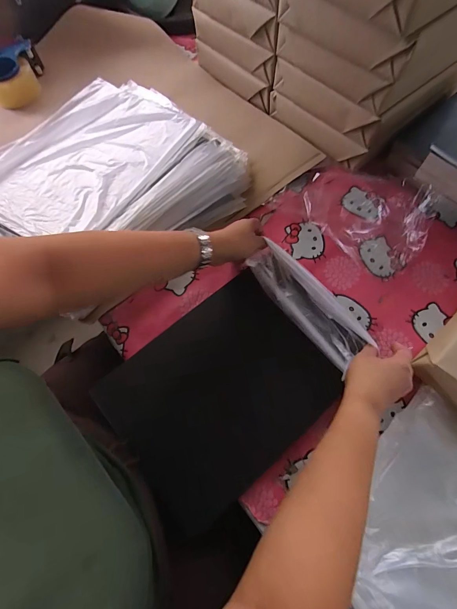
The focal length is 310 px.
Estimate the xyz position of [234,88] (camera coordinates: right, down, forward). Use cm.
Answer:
(1.4, -52.2, 73.8)

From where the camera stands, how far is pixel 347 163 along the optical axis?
0.62m

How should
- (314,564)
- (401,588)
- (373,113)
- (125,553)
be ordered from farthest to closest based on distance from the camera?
(373,113), (401,588), (314,564), (125,553)

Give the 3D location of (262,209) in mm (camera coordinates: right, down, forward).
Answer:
(67, -187, 600)

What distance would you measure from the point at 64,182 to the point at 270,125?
474mm

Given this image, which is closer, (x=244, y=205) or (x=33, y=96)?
(x=244, y=205)

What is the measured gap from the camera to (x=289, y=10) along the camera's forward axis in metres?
0.52

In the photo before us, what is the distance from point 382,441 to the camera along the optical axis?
1.370ft

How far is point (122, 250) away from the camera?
36.8 cm

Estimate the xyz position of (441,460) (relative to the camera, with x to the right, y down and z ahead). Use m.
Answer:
(0.271, 0.198, 0.389)

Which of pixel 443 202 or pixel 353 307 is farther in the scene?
pixel 443 202

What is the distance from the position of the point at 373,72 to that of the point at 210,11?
0.42 meters

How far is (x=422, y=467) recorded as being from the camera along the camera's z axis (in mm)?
390

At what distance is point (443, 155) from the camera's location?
1.638ft

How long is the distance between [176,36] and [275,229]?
0.69 meters

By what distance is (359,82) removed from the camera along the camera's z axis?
1.691 ft

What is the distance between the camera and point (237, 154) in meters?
0.60

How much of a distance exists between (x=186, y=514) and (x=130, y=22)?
1144 millimetres

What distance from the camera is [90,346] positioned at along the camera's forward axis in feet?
1.81

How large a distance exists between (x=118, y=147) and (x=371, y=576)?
750 mm

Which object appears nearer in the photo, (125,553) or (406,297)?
(125,553)

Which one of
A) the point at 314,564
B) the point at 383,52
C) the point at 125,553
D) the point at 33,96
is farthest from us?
the point at 33,96

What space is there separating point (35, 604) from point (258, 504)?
12.31 inches
